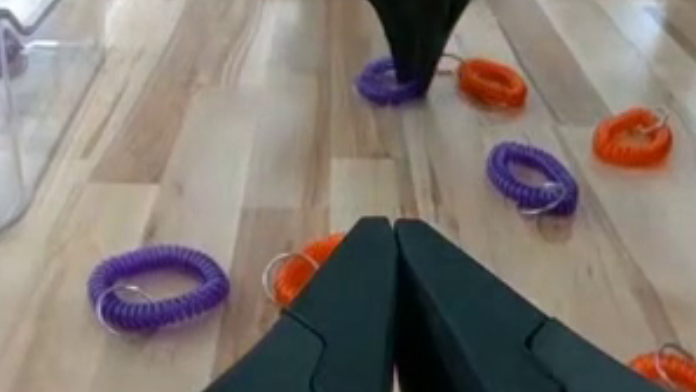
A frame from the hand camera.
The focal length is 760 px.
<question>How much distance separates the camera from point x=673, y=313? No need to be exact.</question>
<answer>Looks like 318 mm.</answer>
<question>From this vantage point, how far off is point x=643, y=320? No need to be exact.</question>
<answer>Roughly 315 mm from the viewpoint.</answer>
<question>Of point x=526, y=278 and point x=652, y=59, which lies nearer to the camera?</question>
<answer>It looks like point x=526, y=278 is nearer.</answer>
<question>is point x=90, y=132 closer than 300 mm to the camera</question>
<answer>no</answer>
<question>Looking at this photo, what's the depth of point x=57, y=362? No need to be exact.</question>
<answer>I'd estimate 283 mm.</answer>
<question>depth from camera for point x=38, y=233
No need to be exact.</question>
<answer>Looks like 348 mm.</answer>
